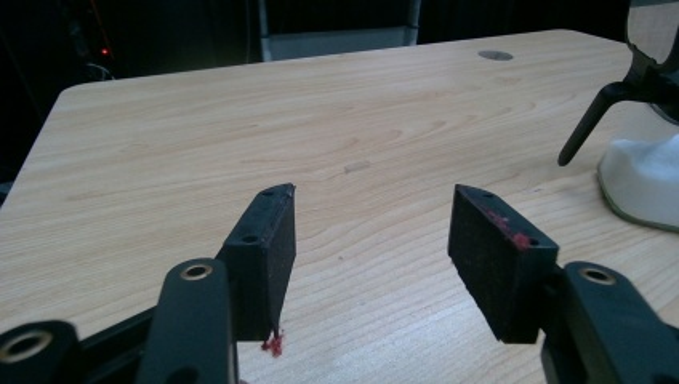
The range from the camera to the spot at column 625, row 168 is 21.8 cm.
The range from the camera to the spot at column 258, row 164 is 26.9 cm.
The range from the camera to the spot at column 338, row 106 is 35.4 cm.
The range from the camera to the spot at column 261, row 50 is 154.5 cm.
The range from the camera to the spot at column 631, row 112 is 35.3 cm.
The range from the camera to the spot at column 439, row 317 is 16.6 cm.
